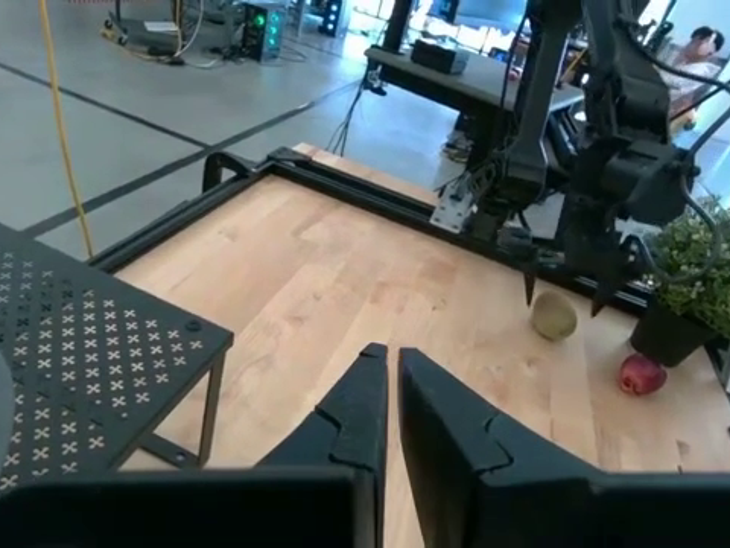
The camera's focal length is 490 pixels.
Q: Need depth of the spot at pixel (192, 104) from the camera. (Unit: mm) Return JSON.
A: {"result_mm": 3469}
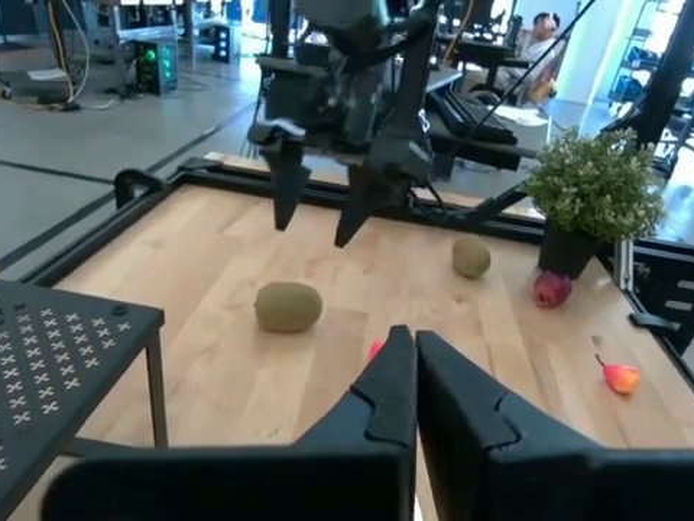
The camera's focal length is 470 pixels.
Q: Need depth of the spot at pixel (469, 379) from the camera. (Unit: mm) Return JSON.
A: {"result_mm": 77}
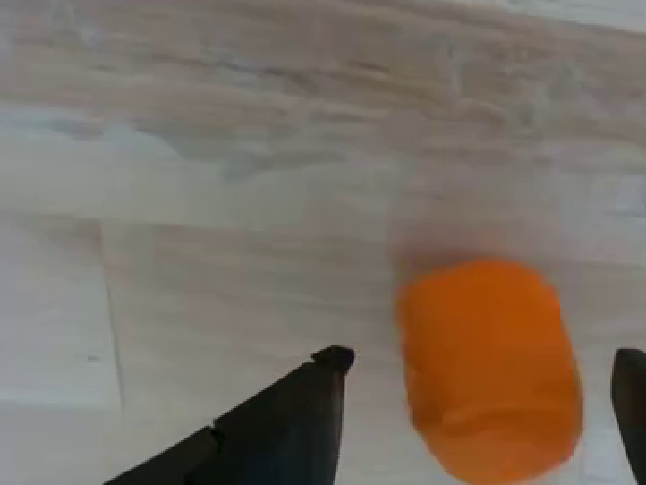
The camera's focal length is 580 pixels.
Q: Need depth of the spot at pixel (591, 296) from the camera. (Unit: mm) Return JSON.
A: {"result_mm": 120}
